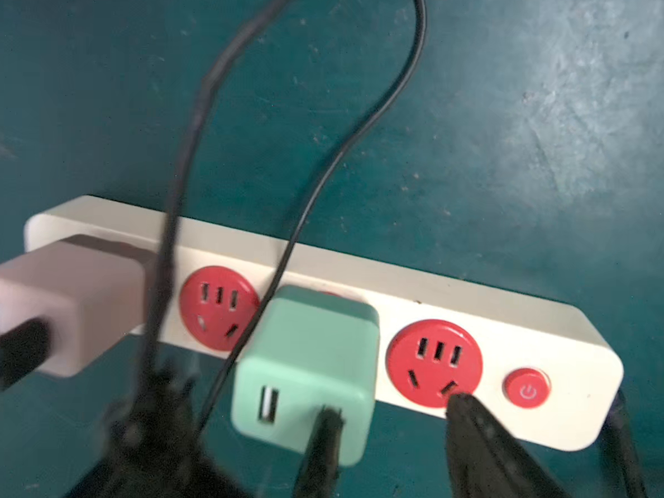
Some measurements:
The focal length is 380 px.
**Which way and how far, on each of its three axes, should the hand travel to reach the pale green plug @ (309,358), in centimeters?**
Left by 0.4 cm, up by 0.1 cm, forward by 1.6 cm.

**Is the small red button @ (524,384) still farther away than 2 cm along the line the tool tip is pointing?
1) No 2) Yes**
2) Yes

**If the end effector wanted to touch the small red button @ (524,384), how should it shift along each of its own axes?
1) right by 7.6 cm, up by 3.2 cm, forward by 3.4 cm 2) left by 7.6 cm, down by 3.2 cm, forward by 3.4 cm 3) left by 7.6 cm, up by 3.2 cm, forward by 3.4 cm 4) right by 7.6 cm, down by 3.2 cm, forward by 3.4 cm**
4) right by 7.6 cm, down by 3.2 cm, forward by 3.4 cm

